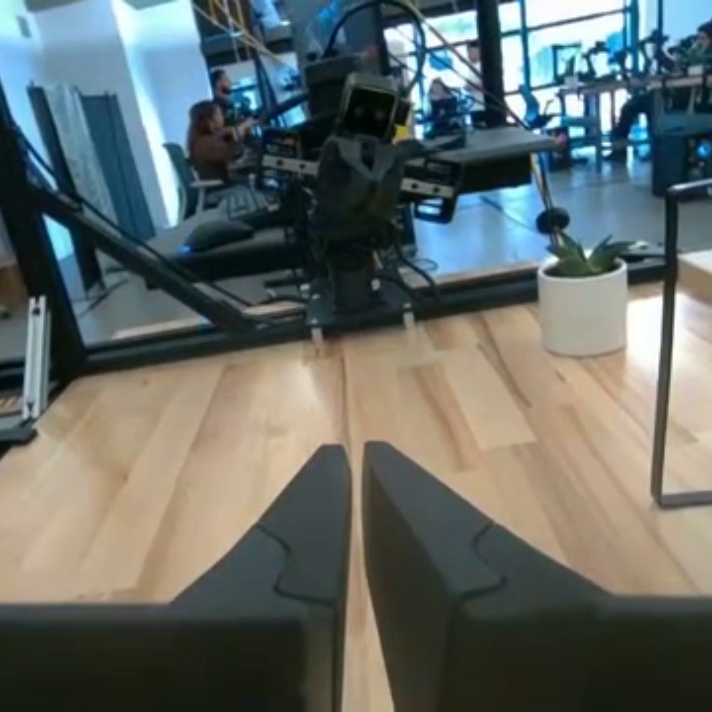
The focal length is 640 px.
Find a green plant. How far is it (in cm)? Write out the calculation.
Pixel: (580, 264)
Endpoints: (552, 254), (617, 259)
Size in pixels = sqrt((617 - 552)^2 + (259 - 254)^2) = 65 px
Physical size: about 5.5 cm
Depth = focal length * physical size / size in pixels = 640 * 5.5 / 65 = 54.2 cm
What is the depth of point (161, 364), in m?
0.783
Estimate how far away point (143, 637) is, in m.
0.035
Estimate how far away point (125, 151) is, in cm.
492.4
